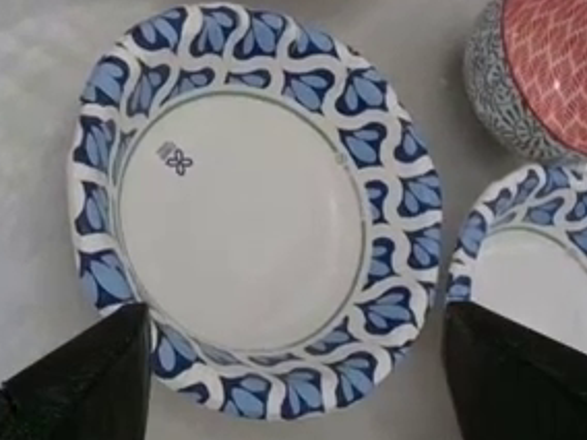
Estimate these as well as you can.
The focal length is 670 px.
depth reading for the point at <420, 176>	342 mm
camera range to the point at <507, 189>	369 mm
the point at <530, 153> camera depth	396 mm
